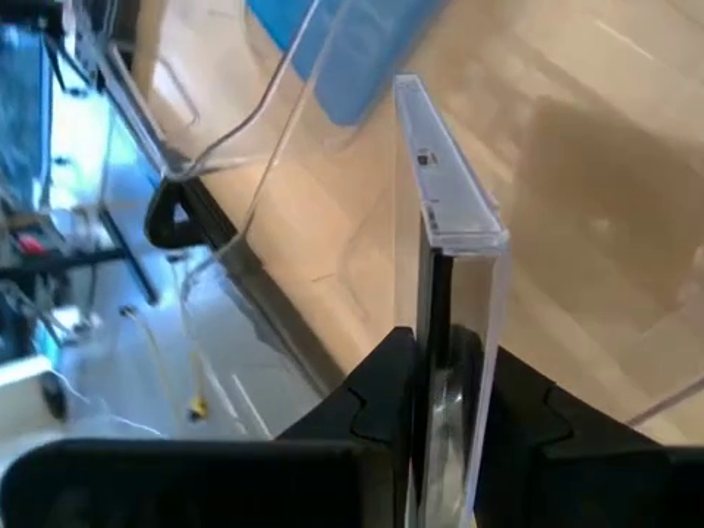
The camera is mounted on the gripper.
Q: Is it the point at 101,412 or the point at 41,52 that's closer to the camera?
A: The point at 41,52
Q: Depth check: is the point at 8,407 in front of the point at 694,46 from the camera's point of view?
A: No
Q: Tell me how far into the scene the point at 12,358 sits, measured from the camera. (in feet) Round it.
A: Approximately 14 feet
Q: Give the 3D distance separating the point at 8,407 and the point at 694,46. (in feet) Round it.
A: Approximately 18 feet
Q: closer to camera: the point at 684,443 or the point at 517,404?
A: The point at 517,404
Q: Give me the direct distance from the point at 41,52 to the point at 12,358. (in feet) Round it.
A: Approximately 9 feet
